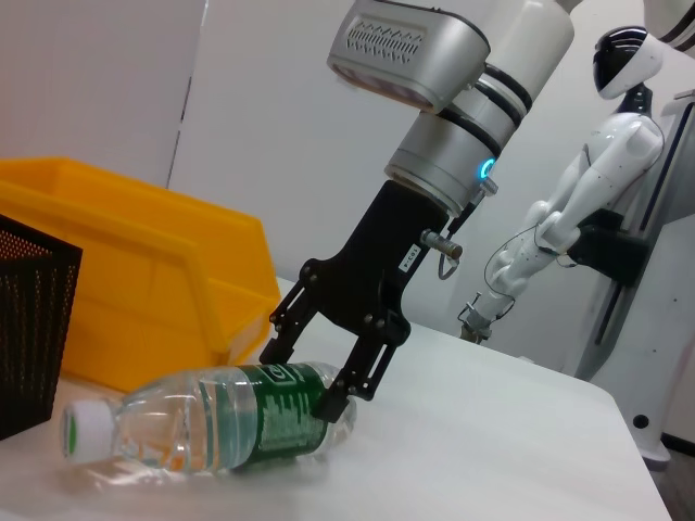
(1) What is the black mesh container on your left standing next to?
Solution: A yellow plastic bin
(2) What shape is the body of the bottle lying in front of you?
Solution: It is roughly cylindrical, narrowing towards the neck.
(3) What is the depth value of the bottle near <218, 429> in centimeters? Just the number.
Solution: 36.7
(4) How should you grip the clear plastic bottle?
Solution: Grip it gently but securely around its body, as the thin plastic can dent if you squeeze too hard.
(5) How far does the camera sit from the spot at pixel <172, 135> in centimeters? Just the number.
Solution: 85.1
(6) quick q: the spot at pixel <558, 287> under 530 cm from the cam?
Solution: Yes.
(7) Could you work out the distance between the bottle near <218, 429> and the spot at pixel <541, 221> in centimeters? Just the number.
Solution: 183.2
